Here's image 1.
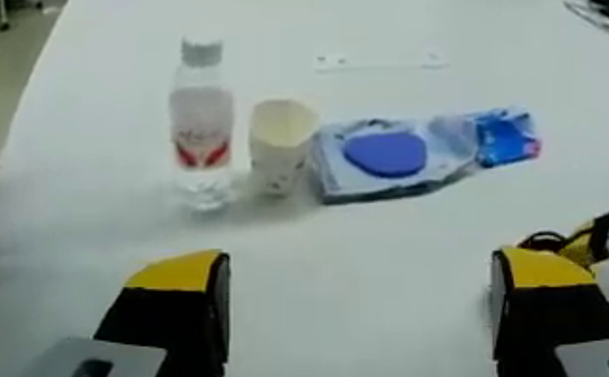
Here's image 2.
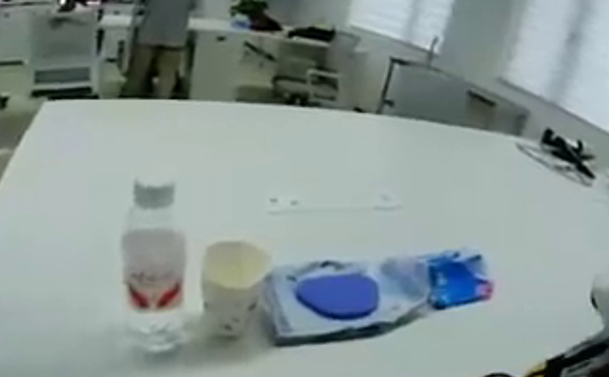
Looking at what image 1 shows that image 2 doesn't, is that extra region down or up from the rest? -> down
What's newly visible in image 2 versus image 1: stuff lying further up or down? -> up
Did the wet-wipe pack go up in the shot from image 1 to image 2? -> no
